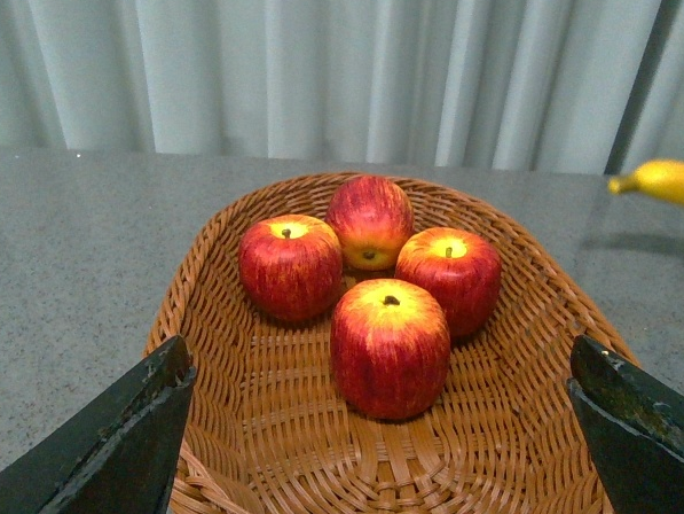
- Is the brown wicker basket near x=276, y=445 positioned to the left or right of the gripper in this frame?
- left
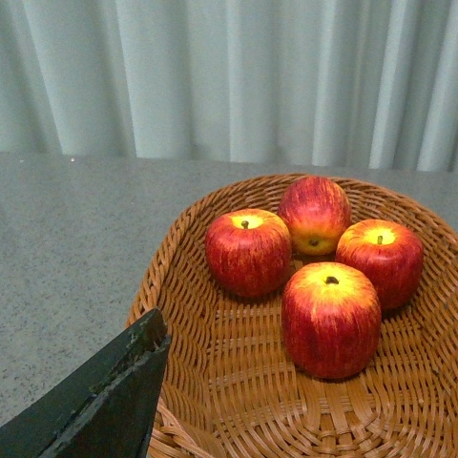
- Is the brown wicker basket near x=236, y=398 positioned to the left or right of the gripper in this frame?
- left
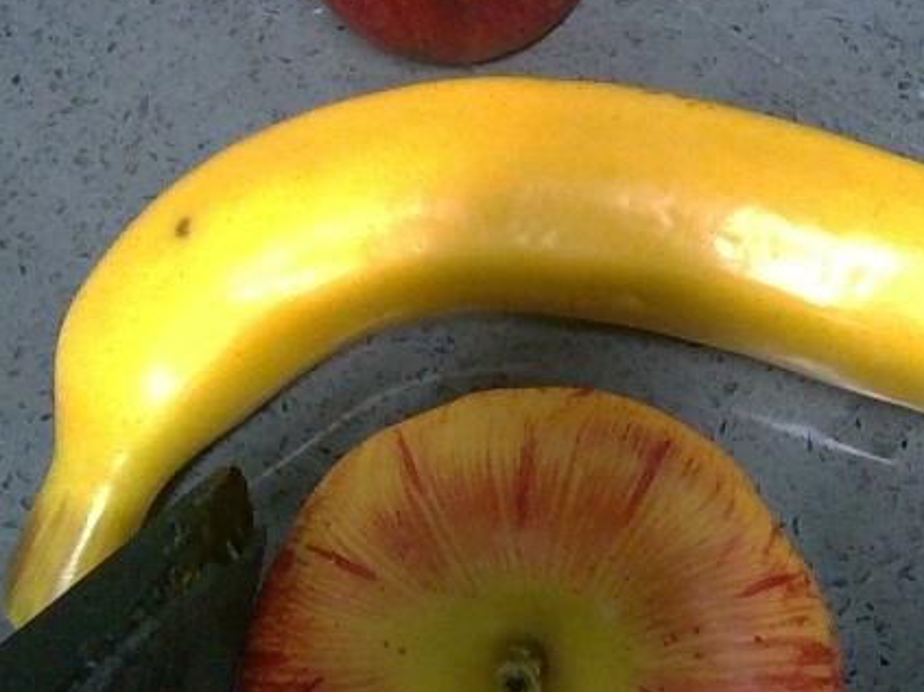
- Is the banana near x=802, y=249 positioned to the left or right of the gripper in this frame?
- right
